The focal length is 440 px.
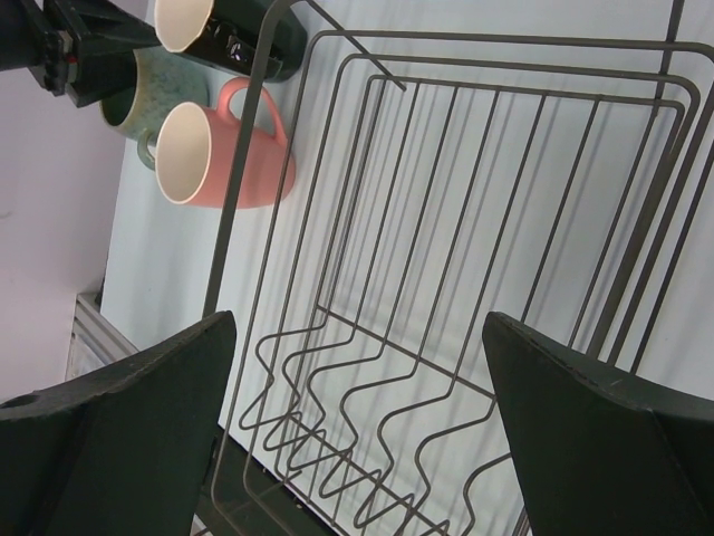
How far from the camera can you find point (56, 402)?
7.3 cm

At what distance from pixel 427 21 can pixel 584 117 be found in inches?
5.65

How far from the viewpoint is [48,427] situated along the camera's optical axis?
0.203 ft

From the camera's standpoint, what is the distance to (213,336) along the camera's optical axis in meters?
0.128

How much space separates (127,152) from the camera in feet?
2.006

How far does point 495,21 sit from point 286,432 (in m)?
0.390

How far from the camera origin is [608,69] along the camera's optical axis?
10.07 inches

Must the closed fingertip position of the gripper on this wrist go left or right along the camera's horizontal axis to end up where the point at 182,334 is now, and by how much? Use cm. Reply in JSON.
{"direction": "left", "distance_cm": 4.8}

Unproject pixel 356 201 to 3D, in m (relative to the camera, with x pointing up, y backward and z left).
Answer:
(0.058, -0.370, 0.005)

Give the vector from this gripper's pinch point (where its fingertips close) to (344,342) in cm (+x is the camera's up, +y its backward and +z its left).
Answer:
(-4.5, -23.0, 1.4)

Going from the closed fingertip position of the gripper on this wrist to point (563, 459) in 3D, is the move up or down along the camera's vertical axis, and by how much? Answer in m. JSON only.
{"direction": "down", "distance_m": 0.023}

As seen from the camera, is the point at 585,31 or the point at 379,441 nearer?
the point at 585,31

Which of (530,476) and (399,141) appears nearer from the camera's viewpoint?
(530,476)

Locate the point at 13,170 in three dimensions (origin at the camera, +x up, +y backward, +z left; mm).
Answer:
(139, -596, 481)

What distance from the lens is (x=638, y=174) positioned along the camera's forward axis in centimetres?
24.8

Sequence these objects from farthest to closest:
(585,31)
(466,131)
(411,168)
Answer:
(411,168) → (466,131) → (585,31)

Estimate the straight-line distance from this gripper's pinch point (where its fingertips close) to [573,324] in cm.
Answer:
18.0

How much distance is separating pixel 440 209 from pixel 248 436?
317mm

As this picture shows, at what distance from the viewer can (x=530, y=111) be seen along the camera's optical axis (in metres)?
0.284

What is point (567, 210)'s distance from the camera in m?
0.271

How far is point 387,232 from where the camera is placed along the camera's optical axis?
35.2 centimetres

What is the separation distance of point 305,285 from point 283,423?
13.8cm

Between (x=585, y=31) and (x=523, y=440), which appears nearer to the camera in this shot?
(x=523, y=440)

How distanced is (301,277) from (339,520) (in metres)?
0.219

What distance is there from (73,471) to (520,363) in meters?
0.100

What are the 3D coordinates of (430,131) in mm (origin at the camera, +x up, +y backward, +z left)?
(105, -328, -51)

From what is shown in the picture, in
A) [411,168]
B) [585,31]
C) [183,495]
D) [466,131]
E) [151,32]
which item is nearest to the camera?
[183,495]
